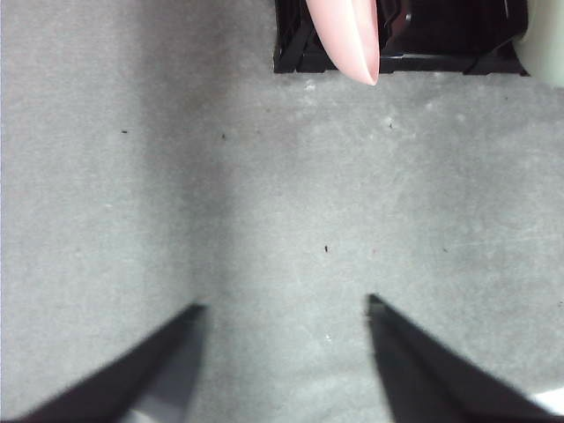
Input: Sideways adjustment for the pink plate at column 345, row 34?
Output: right: 29 millimetres
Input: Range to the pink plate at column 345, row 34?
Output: 212 millimetres
